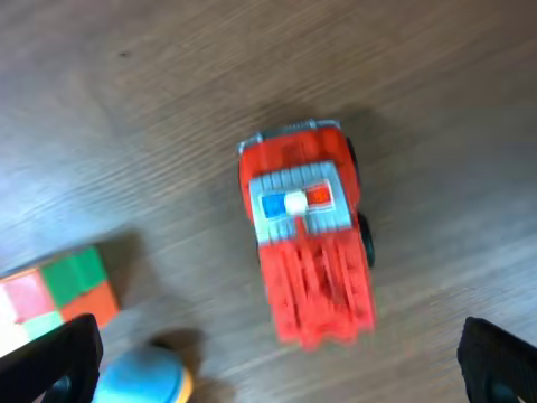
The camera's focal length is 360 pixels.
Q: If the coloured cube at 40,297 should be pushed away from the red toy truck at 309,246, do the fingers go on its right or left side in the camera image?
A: Right
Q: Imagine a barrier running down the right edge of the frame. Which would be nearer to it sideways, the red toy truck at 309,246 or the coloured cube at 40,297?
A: The red toy truck
